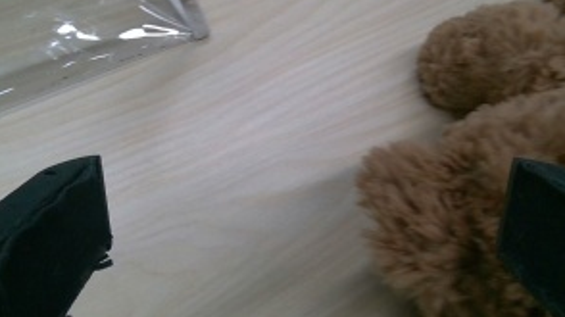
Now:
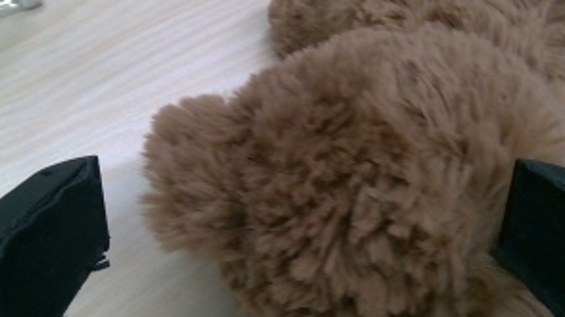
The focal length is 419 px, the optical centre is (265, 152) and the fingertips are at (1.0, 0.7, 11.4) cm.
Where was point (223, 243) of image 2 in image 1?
[449, 283]
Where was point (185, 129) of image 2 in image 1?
[409, 174]
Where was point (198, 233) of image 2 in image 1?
[430, 272]
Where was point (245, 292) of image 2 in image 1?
out of view
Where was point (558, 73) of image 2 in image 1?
out of view
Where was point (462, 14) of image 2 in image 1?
out of view
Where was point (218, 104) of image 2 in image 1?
[428, 152]
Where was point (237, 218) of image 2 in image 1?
[461, 261]
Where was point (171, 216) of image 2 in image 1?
[402, 253]
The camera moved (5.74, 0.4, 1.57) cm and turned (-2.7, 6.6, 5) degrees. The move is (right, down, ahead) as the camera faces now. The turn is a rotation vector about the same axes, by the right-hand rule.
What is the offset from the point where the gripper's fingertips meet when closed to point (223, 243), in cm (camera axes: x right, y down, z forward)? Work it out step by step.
Match in image 1: (449, 283)
Lens distortion: small
Without the rotation = (449, 283) rotated by (2.7, -6.6, -5) degrees = (401, 243)
Parallax in x = 401 - 223 = 178 px
Pixels from centre = 401 - 265 = 136 px
Depth = (focal length × move right - pixels from centre × move ahead) / parallax = (419 × 5.74 - 136 × 1.57) / 178 = (2405.06 - 213.52) / 178 = 2191.54 / 178 = 12.3 cm
Right of the camera = (x - centre x) × depth / focal length = (223 - 265) × 12.3 / 419 = -1.2 cm
Down from the camera = (y - centre y) × depth / focal length = (243 - 152) × 12.3 / 419 = 2.7 cm
From the fingertips = (right, down, depth) - fingertips = (-1.2, 2.7, 12.3) - (1.0, 0.7, 11.4) = (-2.2, 2.0, 0.9) cm
Would closing now pinch that exact spot? no
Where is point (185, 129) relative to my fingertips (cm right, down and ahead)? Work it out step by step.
Match in image 1: (409, 174)
Lens distortion: small
Without the rotation = (409, 174) rotated by (2.7, -6.6, -5) degrees = (357, 144)
Parallax in x = 357 - 185 = 172 px
Pixels from centre = 357 - 265 = 92 px
Depth = (focal length × move right - pixels from centre × move ahead) / parallax = (419 × 5.74 - 92 × 1.57) / 172 = (2405.06 - 144.44) / 172 = 2260.62 / 172 = 13.1 cm
Right of the camera = (x - centre x) × depth / focal length = (185 - 265) × 13.1 / 419 = -2.5 cm
Down from the camera = (y - centre y) × depth / focal length = (129 - 152) × 13.1 / 419 = -0.7 cm
From the fingertips = (right, down, depth) - fingertips = (-2.5, -0.7, 13.1) - (1.0, 0.7, 11.4) = (-3.5, -1.4, 1.7) cm
Would closing now pinch that exact spot? no
